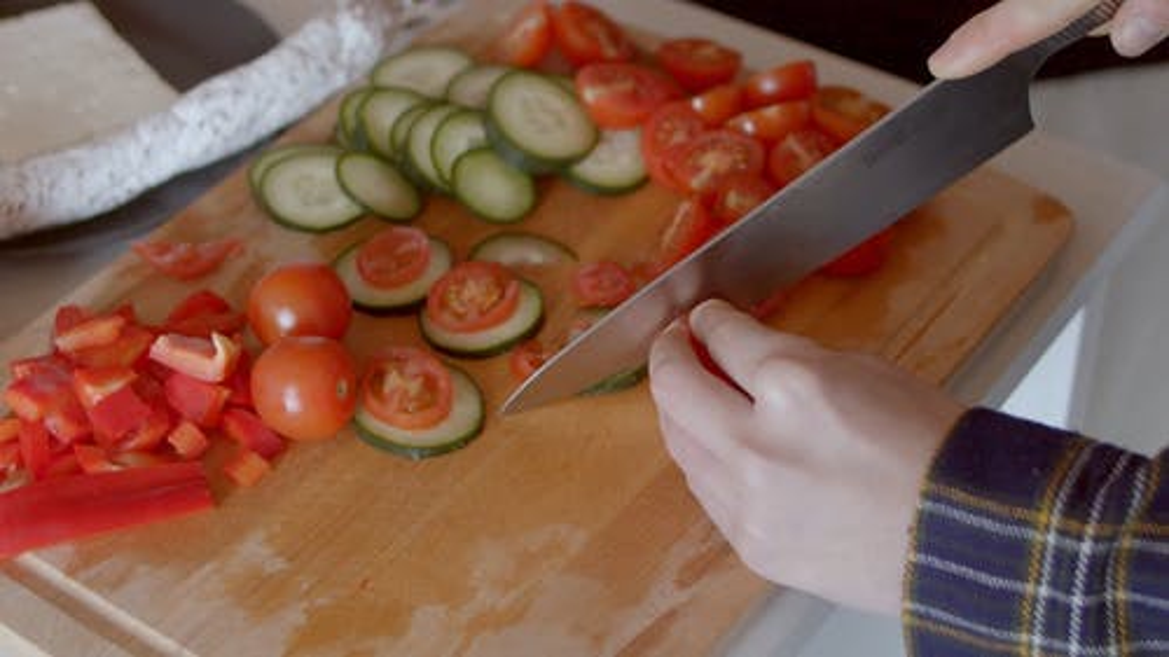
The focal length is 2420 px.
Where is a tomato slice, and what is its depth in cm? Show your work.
Position in the image: (188, 256)
Opposite edges: (139, 256), (241, 246)
Apparent size = sqrt((241 - 139)**2 + (256 - 246)**2) = 102 px
Real size ~ 3.9 cm
Depth = focal length * real size / apparent size = 2420 * 3.9 / 102 = 92.5 cm
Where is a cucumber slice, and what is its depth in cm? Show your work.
Position in the image: (433, 436)
Opposite edges: (365, 443), (482, 410)
Apparent size = sqrt((482 - 365)**2 + (443 - 410)**2) = 122 px
Real size ~ 4.3 cm
Depth = focal length * real size / apparent size = 2420 * 4.3 / 122 = 85.3 cm
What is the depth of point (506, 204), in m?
0.95
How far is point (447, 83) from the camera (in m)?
1.01
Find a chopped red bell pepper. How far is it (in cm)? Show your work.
Position in the image: (197, 356)
Opposite edges: (150, 349), (237, 361)
Apparent size = sqrt((237 - 150)**2 + (361 - 349)**2) = 88 px
Real size ~ 3.1 cm
Depth = focal length * real size / apparent size = 2420 * 3.1 / 88 = 85.2 cm
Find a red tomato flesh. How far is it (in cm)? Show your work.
Position in the image: (623, 92)
Opposite edges: (578, 92), (681, 94)
Apparent size = sqrt((681 - 578)**2 + (94 - 92)**2) = 103 px
Real size ~ 4.1 cm
Depth = focal length * real size / apparent size = 2420 * 4.1 / 103 = 96.3 cm
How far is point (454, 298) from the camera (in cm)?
90.6
